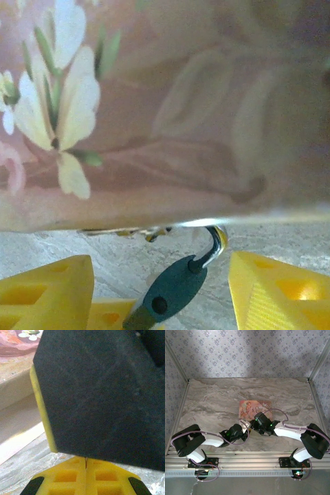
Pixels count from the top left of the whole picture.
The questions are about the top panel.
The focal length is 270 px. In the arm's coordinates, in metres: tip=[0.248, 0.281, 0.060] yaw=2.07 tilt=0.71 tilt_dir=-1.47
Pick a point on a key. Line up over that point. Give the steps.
Key: pixel (137, 319)
Spot straight below the gripper: (217, 225)
Error right in the picture ≈ -0.007 m
Error up in the picture ≈ -0.020 m
Picture right, in the arm's axes = (cos(yaw), sin(yaw)) = (cos(2.07), sin(2.07)) = (-0.479, 0.878)
Picture up, in the arm's axes = (-sin(yaw), cos(yaw)) = (-0.878, -0.479)
Move = error right * picture right + error up * picture up = -0.007 * (-0.479, 0.878) + (-0.020) * (-0.878, -0.479) = (0.021, 0.003) m
Target = tip + move = (0.248, 0.281) + (0.021, 0.003) = (0.269, 0.284) m
Distance to move = sqrt(0.021^2 + 0.003^2) = 0.021 m
Lined up to begin with (within 0.02 m)? 0.021 >= 0.02, so no
